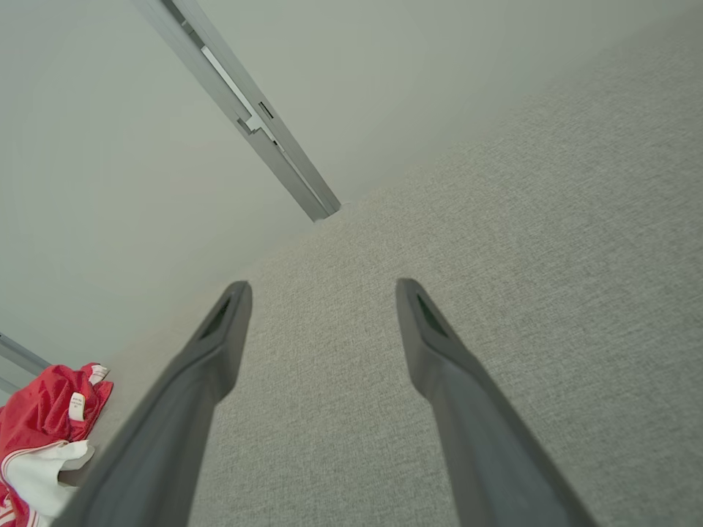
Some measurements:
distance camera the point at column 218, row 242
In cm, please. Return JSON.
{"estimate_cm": 81.2}
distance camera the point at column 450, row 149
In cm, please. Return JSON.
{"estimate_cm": 42.3}
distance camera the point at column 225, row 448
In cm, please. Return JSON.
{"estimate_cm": 26.6}
